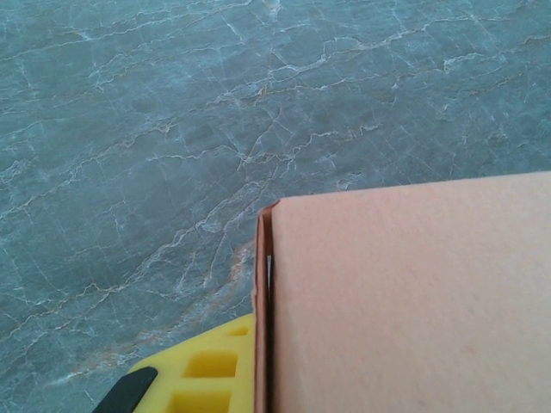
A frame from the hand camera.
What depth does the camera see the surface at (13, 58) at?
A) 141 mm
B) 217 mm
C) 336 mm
B
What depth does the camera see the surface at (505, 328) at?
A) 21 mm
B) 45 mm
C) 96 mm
B
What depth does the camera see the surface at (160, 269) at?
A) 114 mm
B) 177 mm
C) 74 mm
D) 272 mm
B
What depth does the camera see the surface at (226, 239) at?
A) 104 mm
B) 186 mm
B
